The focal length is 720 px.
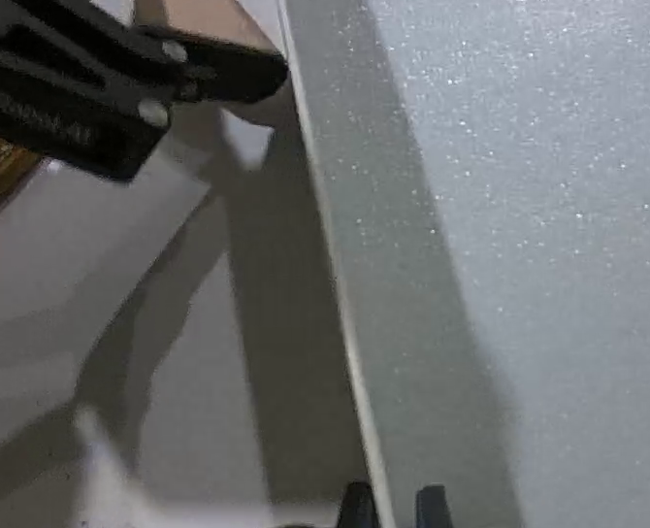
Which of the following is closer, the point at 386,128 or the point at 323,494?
the point at 323,494

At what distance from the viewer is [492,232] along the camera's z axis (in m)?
0.196

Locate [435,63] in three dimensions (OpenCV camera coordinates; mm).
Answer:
(35, -66, 228)

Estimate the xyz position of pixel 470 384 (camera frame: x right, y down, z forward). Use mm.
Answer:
(36, 30, 177)

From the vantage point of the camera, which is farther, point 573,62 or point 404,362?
point 573,62

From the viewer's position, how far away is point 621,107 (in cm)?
21.0

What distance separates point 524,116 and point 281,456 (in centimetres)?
12.3

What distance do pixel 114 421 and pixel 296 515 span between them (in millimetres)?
56

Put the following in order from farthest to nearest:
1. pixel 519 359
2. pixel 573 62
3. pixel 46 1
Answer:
pixel 573 62 > pixel 519 359 > pixel 46 1

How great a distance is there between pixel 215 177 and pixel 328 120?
39 mm

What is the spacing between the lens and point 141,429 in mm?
184

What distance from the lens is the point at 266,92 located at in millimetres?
209

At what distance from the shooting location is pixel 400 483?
16.8 centimetres

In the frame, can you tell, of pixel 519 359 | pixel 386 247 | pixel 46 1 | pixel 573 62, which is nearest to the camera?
pixel 46 1

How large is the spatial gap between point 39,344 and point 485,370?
0.127 metres

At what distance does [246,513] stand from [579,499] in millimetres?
81

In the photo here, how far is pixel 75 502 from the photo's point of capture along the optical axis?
0.580 ft

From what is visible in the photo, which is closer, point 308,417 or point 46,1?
point 46,1

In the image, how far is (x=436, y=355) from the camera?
18.2cm

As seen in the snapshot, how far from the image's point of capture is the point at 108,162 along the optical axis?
157 millimetres

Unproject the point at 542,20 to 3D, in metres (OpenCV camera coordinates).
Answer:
(0.073, -0.085, 0.232)

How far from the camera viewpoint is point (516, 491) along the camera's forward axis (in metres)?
0.163

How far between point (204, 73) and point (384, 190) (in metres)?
0.061
